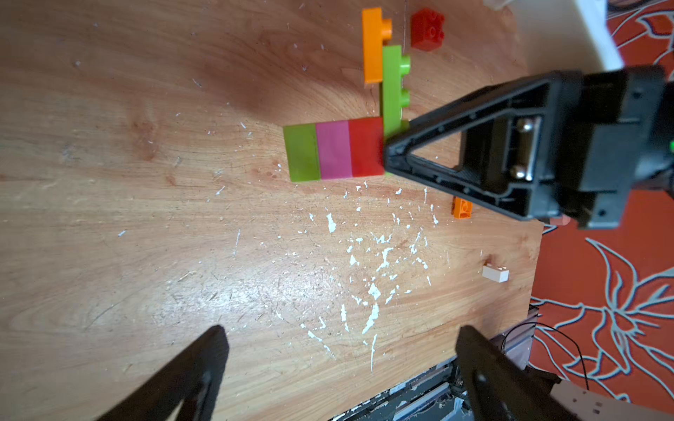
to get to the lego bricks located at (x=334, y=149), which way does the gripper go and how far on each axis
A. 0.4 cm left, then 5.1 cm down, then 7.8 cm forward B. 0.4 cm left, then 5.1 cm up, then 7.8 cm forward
B.
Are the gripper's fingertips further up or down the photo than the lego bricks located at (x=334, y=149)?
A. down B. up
A.
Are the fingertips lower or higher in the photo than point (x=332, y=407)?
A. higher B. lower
A.
